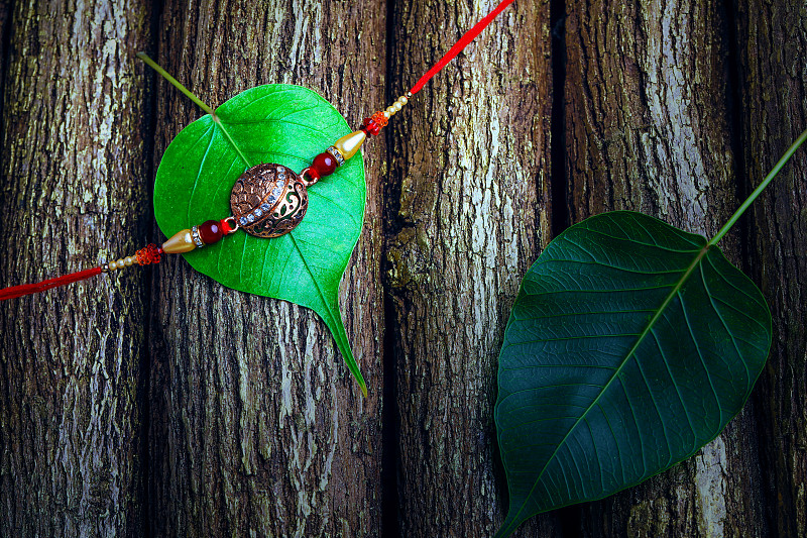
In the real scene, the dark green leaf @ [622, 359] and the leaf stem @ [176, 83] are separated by 16.5 centimeters, point to point.
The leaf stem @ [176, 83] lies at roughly 20.3 centimeters from the camera.
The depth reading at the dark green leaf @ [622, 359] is 18.3 centimeters.
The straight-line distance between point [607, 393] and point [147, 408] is 15.4 centimeters.
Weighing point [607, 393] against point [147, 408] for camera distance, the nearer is point [607, 393].
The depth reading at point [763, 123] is 20.2 centimeters.
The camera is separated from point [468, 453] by 19.6 centimeters.
